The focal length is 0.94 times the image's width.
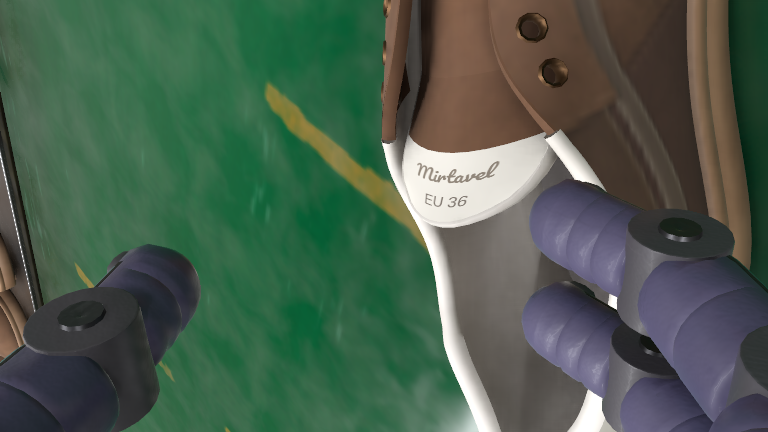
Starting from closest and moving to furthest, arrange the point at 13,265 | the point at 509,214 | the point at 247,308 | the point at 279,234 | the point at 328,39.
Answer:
1. the point at 509,214
2. the point at 328,39
3. the point at 279,234
4. the point at 247,308
5. the point at 13,265

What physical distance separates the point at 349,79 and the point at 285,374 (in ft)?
0.77

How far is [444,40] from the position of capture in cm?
17.4

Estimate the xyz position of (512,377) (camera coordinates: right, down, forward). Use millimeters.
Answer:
(39, 49, 219)

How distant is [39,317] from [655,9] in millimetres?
146

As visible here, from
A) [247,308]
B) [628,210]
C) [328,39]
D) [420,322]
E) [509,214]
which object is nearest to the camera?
[628,210]

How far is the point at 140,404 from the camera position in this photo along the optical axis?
0.08m

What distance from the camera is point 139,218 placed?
541 millimetres

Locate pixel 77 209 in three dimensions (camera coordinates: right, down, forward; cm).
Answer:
(-26.8, -0.6, 63.1)

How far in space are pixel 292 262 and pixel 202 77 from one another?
11.4 centimetres

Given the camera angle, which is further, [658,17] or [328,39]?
[328,39]

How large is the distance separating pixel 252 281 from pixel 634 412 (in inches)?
15.43

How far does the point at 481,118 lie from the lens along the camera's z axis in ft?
0.54

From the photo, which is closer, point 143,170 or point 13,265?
point 143,170

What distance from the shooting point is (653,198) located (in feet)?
0.55

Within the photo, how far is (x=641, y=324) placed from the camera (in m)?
0.08

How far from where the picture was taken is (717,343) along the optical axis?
6.2 cm

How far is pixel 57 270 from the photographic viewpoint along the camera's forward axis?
754 mm

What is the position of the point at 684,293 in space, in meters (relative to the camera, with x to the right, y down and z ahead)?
(0.028, 0.007, 0.068)

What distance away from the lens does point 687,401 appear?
0.07 metres

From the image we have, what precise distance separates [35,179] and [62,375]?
0.68 m

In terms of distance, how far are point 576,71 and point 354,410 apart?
318 mm

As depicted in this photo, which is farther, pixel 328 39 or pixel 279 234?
pixel 279 234
